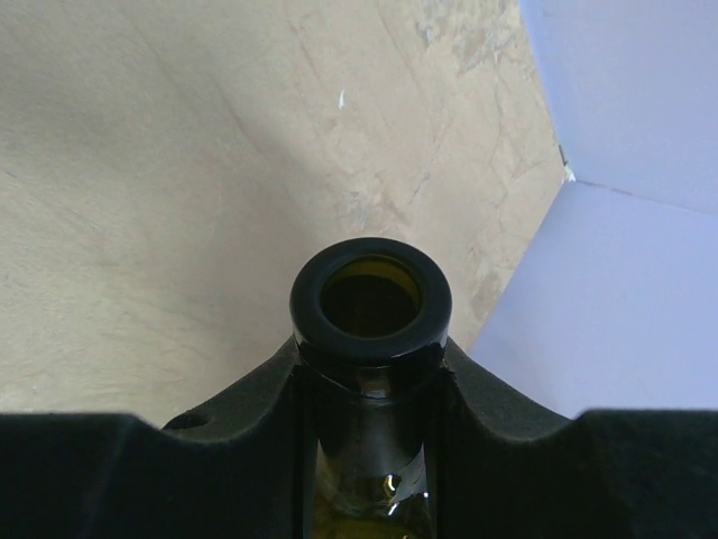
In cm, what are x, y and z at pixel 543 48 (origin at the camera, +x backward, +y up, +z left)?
(-34.5, 15.8, -13.3)

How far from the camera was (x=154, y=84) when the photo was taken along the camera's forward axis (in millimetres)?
174

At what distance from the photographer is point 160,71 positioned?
0.571 feet

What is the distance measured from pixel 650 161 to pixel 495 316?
0.190 meters

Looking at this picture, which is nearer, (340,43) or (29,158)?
(29,158)

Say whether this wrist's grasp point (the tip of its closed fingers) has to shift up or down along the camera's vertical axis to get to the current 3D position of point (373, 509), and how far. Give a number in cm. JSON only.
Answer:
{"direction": "down", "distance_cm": 5.6}

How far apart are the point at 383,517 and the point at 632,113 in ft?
1.127

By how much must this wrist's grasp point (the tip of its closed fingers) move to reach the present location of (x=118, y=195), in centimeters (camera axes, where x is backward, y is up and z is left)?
(-3.0, 4.4, 9.1)

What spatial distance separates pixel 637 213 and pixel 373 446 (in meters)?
0.443

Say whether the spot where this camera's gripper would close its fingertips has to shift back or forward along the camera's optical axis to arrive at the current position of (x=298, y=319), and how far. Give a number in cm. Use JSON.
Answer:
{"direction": "back", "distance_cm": 4.6}

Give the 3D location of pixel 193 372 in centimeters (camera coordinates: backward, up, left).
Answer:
(-23.1, -4.8, 7.8)

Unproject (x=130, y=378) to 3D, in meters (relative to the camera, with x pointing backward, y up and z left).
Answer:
(-0.209, -0.047, 0.097)

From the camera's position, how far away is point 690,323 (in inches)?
15.99

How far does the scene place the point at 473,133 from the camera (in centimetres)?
32.8

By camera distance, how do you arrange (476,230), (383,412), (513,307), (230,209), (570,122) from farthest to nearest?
1. (513,307)
2. (570,122)
3. (476,230)
4. (230,209)
5. (383,412)

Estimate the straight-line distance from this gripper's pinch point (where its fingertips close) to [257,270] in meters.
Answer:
0.104

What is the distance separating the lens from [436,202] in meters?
0.327

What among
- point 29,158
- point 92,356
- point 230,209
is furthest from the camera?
point 230,209

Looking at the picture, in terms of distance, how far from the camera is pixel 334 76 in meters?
0.229

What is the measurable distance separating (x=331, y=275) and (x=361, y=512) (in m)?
0.083

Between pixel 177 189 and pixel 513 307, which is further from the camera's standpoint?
pixel 513 307

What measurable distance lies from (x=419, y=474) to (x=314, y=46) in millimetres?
178

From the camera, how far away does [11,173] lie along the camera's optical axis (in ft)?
0.504

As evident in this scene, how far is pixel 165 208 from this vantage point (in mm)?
193

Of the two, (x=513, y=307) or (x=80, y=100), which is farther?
(x=513, y=307)

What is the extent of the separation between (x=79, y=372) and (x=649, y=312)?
43.7 centimetres

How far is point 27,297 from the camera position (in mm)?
169
